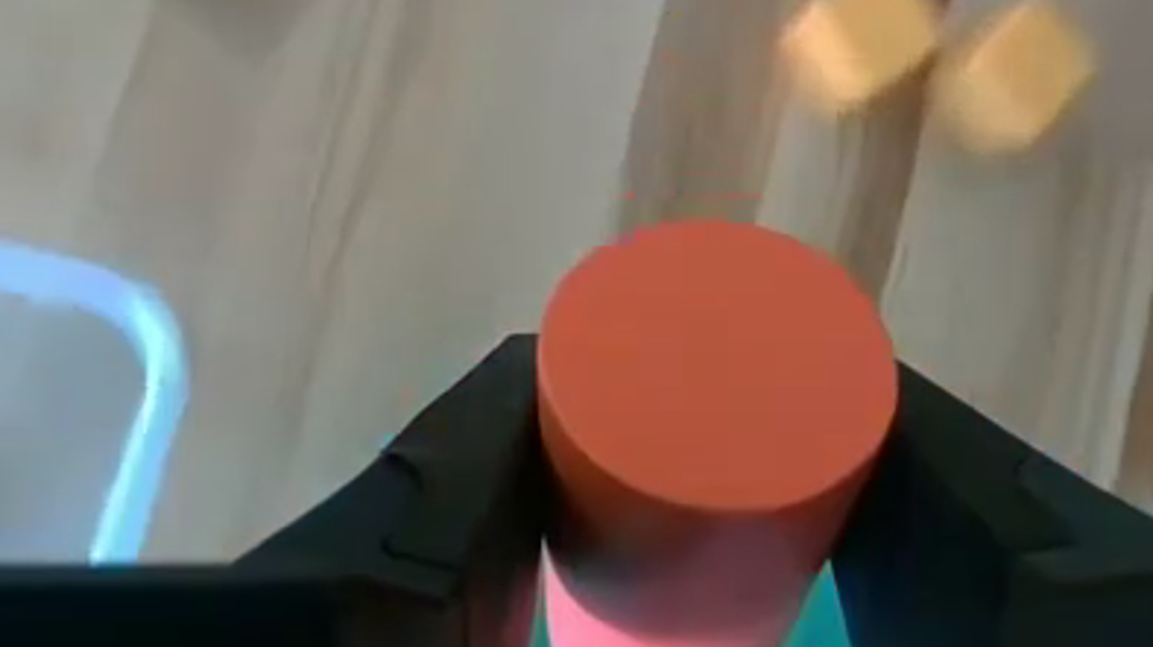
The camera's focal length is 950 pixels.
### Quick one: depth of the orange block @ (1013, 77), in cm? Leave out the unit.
26.7

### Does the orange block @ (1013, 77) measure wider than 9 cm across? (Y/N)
N

